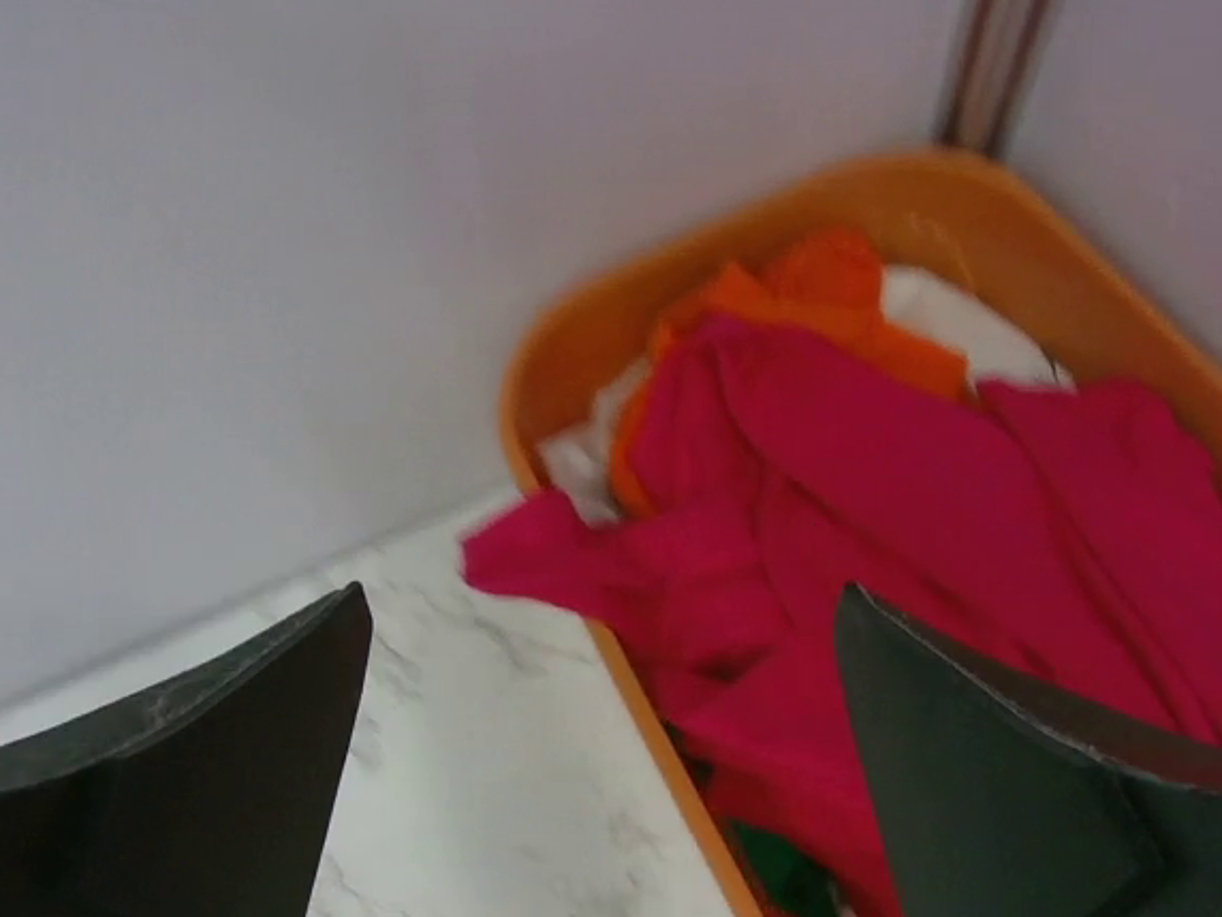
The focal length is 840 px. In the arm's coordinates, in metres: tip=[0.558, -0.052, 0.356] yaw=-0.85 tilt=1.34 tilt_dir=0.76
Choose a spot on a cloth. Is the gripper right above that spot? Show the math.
Cloth: at (1050, 524)
Spot straight below the gripper: (671, 764)
Offset right in the picture ~ 0.153 m
Offset up in the picture ~ 0.088 m
Picture right, in the arm's axes = (cos(yaw), sin(yaw)) = (cos(-0.85), sin(-0.85)) = (0.660, -0.751)
Picture up, in the arm's axes = (-sin(yaw), cos(yaw)) = (0.751, 0.660)
Move = offset right * picture right + offset up * picture up = 0.153 * (0.660, -0.751) + 0.088 * (0.751, 0.660) = (0.167, -0.057) m
New position = tip + move = (0.558, -0.052) + (0.167, -0.057) = (0.725, -0.109) m
Distance to move = sqrt(0.167**2 + (-0.057)**2) = 0.176 m
Lined up (within 0.02 m)? 0.176 >= 0.02, so no
